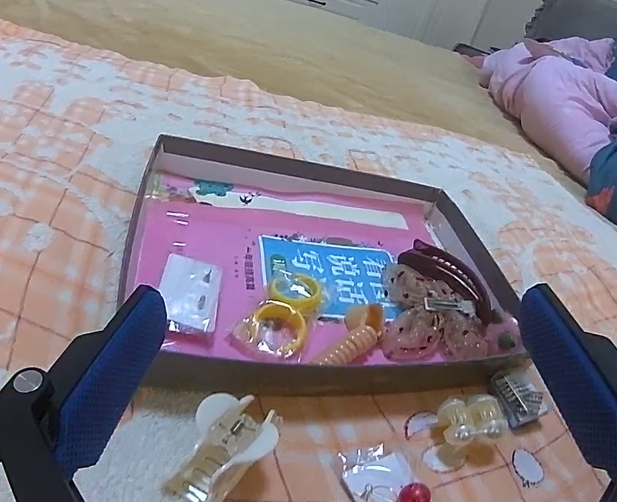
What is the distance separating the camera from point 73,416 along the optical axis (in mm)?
69

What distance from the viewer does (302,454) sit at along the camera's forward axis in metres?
0.226

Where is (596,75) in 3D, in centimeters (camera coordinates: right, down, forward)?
(69.4, -39.5, 81.2)

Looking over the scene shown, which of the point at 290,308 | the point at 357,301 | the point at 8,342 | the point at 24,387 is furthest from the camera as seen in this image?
the point at 357,301

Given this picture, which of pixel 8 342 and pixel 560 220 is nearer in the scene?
pixel 8 342

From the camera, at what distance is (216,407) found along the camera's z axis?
197mm

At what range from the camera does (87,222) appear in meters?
0.300

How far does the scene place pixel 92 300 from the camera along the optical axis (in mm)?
255

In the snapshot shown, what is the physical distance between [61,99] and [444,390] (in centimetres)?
47.7

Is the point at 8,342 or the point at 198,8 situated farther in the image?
the point at 198,8

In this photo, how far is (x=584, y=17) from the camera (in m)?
1.533

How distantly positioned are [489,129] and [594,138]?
24.5 cm

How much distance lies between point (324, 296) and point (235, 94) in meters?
0.358

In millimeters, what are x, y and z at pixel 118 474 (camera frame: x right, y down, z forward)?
(-93, 114, 180)

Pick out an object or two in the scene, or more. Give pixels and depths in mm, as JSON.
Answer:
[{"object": "tray", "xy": [297, 178], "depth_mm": 416}]

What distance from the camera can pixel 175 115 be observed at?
470 millimetres

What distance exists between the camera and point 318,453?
0.229 metres

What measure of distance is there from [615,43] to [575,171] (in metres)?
1.049
